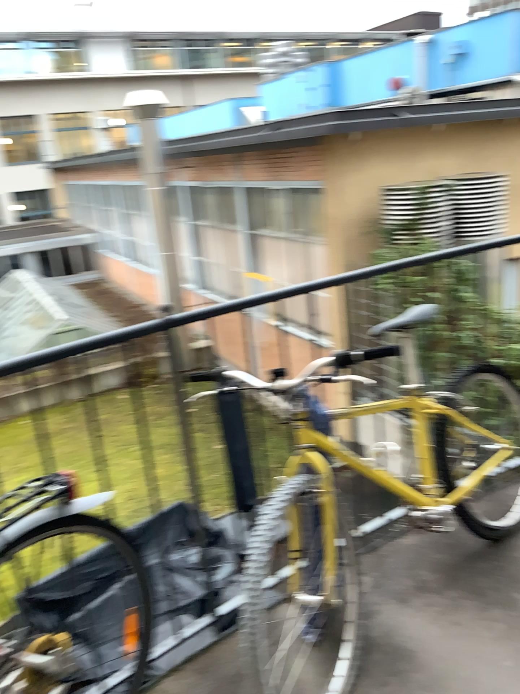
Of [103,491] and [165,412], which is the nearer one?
[103,491]

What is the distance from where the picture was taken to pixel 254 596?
1.36 metres

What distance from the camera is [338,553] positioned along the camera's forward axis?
2051mm

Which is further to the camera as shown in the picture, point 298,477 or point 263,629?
point 263,629

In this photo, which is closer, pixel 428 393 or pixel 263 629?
pixel 263 629

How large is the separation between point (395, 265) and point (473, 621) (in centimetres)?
115

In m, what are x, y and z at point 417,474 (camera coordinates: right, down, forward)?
(0.57, 0.48, 2.07)

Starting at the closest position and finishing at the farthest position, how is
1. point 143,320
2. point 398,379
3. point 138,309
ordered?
point 143,320, point 138,309, point 398,379

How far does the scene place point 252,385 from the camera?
1547mm

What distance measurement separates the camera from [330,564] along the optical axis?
172 centimetres

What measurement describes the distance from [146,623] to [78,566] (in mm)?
288

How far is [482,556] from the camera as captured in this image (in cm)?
201

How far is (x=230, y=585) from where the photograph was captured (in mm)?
1298

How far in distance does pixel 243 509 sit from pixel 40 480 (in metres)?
0.52

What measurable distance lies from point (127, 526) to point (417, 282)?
1.27 meters

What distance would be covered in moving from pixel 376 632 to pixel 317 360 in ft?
2.94

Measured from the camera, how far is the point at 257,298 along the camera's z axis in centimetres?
172

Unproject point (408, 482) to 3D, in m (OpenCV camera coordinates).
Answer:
(0.55, 0.53, 2.12)

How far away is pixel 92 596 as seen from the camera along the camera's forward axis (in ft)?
4.77

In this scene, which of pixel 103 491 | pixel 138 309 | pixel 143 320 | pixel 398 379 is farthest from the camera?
pixel 398 379

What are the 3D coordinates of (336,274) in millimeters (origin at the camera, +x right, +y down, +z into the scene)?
(276, -235, 2066)

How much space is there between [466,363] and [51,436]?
1.49 m

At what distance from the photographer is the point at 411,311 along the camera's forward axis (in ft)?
6.55
